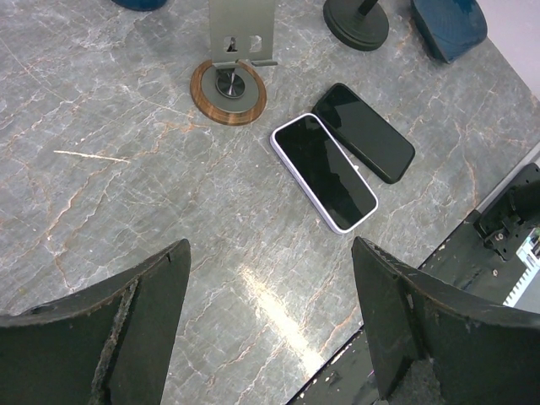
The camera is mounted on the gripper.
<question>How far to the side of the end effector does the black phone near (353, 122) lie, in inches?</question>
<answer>4.2 in to the right</answer>
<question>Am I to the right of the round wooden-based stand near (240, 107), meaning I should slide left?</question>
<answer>yes</answer>
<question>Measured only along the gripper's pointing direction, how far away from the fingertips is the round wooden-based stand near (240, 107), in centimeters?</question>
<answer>25.9 cm</answer>
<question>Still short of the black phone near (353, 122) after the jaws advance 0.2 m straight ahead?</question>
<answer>yes</answer>
